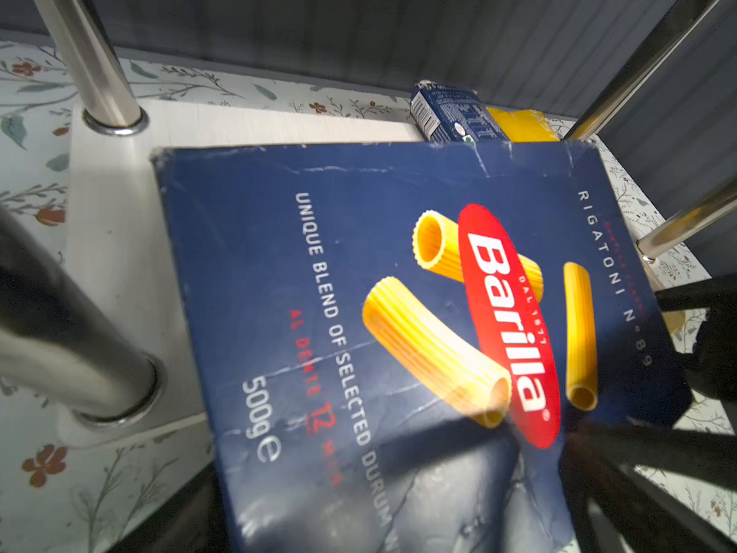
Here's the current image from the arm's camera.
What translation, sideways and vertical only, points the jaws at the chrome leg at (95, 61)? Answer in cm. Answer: Left 16.2 centimeters and up 10.8 centimeters
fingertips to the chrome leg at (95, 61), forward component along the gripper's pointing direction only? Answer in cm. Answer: 12.8 centimeters
